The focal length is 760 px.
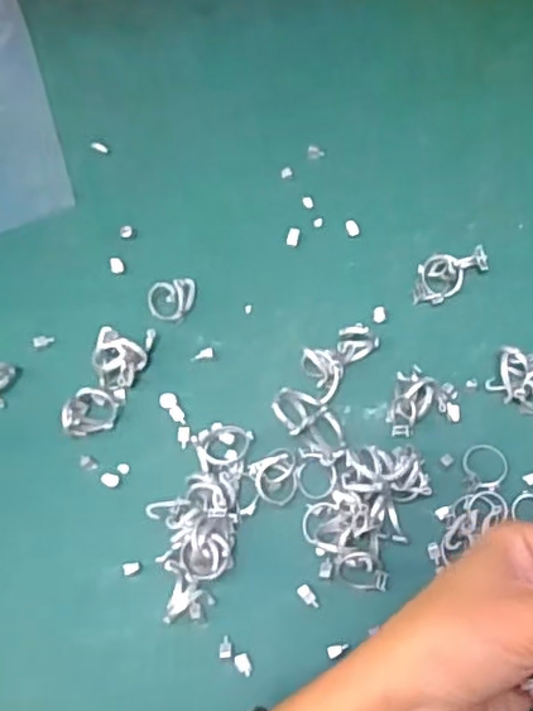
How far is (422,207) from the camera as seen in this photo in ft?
1.456

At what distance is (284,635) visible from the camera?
357 mm

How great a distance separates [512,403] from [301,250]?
0.150 m

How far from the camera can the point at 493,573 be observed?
0.833ft

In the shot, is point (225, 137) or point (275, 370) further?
point (225, 137)

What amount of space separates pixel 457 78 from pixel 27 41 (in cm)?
28.2

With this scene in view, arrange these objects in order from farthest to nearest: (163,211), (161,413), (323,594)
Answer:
(163,211), (161,413), (323,594)

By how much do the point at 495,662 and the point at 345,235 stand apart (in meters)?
0.268

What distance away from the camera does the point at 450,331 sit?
0.407 meters

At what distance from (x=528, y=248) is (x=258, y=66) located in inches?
8.57

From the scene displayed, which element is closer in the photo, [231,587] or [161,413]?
[231,587]

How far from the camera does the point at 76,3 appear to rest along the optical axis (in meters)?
0.553

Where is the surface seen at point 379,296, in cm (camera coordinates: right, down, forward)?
(6.4, -3.3, 42.2)

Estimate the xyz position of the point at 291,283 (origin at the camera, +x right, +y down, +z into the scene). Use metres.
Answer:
(0.016, -0.040, 0.439)

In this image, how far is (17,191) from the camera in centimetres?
49.9

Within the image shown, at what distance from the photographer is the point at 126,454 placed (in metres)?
0.413

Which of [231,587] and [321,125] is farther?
[321,125]

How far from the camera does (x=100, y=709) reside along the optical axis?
1.181ft

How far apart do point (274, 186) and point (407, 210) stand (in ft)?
0.266

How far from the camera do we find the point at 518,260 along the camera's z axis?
0.418 meters

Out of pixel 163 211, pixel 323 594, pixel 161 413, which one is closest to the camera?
pixel 323 594

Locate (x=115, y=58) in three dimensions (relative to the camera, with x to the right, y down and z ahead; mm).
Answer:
(-93, -191, 531)

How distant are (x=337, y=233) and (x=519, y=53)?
0.565 ft
